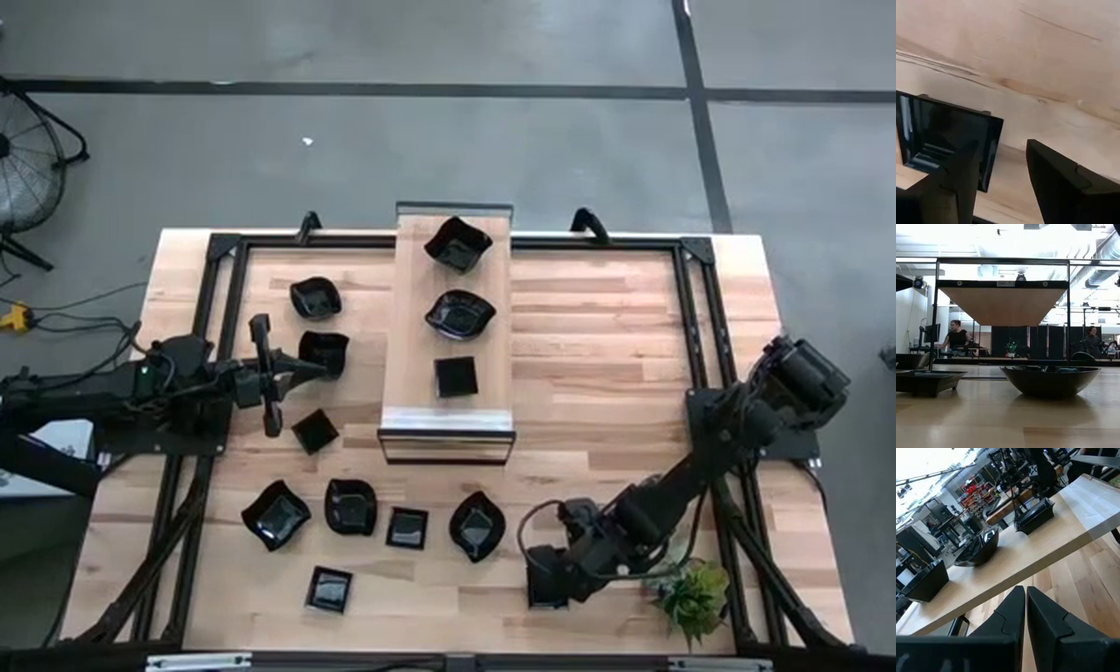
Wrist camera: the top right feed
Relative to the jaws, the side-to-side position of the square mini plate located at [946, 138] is 3.5 cm left.
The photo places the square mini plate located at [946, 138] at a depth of 13.0 cm.
